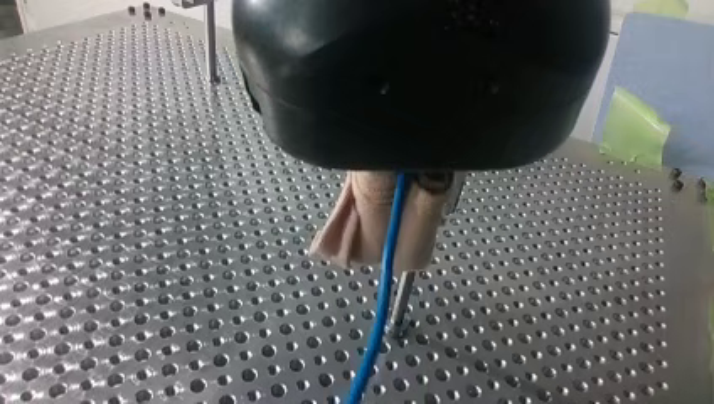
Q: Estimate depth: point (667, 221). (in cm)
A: 49.7 cm
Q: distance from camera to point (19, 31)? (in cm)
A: 194.8 cm
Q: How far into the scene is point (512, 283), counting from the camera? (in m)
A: 0.392 m
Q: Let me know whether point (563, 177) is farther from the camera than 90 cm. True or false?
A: false
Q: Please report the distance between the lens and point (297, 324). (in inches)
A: 13.1 in
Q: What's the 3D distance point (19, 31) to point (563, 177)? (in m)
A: 2.180 m
